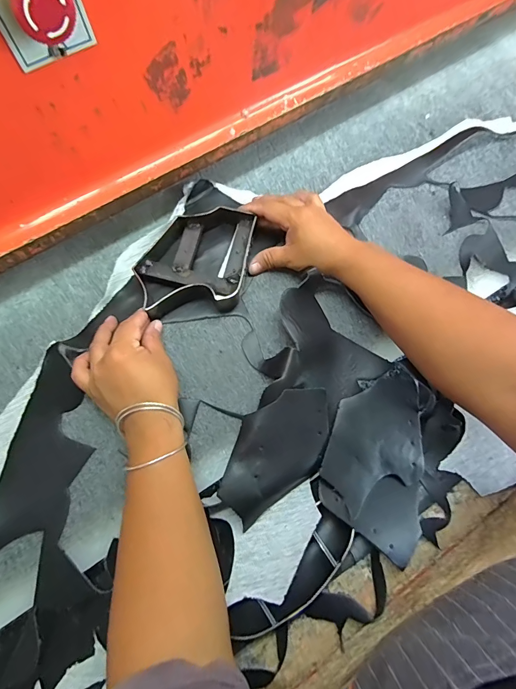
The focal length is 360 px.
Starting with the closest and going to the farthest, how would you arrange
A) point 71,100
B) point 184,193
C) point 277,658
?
1. point 71,100
2. point 277,658
3. point 184,193

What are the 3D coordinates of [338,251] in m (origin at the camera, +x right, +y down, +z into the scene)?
(0.085, -0.100, 0.382)

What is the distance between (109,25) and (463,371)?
405mm

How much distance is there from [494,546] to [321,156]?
501 mm

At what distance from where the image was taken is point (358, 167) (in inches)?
19.32

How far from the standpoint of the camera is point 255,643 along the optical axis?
34.0 cm

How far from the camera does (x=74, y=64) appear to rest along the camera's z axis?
27.7 centimetres

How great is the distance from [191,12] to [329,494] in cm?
45.5

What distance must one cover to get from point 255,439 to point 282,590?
0.13 meters

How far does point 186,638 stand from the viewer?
0.25 metres

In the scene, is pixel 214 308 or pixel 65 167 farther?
pixel 214 308

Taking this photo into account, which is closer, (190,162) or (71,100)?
(71,100)

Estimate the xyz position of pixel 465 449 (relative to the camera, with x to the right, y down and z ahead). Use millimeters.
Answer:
(230, 116, 399)

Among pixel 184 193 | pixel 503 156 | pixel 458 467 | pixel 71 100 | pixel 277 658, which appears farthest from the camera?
pixel 503 156

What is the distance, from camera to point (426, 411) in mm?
396

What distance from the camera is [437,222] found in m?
0.47

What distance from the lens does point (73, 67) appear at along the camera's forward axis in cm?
27.9

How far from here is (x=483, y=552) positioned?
13.83 inches

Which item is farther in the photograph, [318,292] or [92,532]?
[318,292]

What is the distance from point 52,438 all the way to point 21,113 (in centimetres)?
30.0

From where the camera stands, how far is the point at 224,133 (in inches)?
16.05

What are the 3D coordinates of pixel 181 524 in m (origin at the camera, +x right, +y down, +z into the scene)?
(-0.063, 0.146, 0.289)

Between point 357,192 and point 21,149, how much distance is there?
38.0 centimetres
